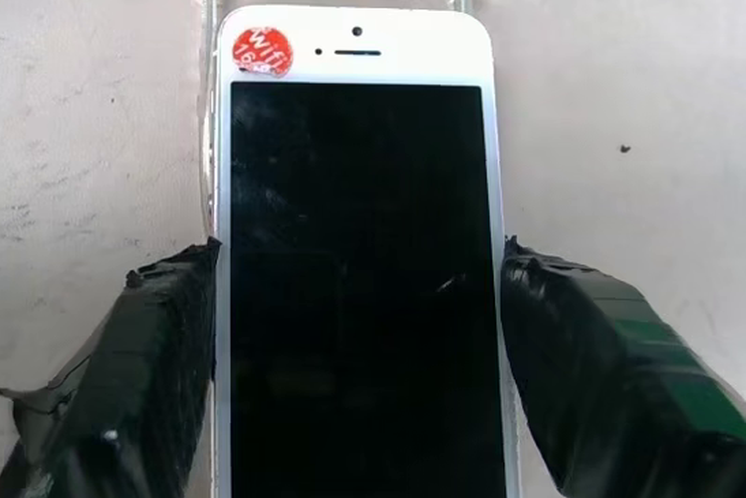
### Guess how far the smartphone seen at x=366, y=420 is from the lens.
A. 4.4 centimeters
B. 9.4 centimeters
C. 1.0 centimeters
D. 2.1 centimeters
B

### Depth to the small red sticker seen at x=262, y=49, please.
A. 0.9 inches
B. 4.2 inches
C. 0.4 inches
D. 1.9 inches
B

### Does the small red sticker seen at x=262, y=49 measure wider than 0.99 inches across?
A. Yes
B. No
B

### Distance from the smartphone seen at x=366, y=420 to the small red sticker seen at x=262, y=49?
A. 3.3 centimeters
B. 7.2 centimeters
B

